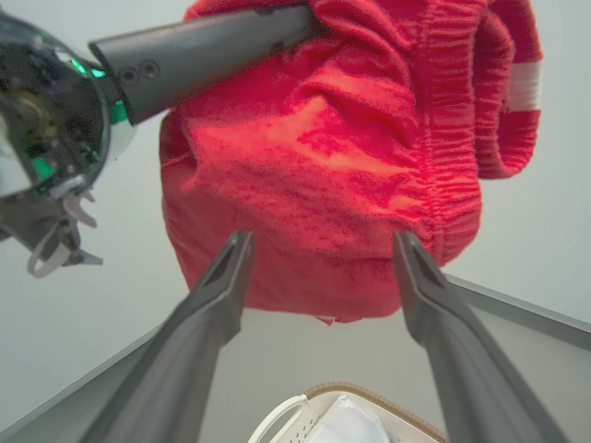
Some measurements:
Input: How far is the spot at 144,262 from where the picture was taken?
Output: 65.6 cm
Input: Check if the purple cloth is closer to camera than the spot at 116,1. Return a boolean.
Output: Not visible
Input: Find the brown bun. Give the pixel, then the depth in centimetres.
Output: Can't see any brown bun
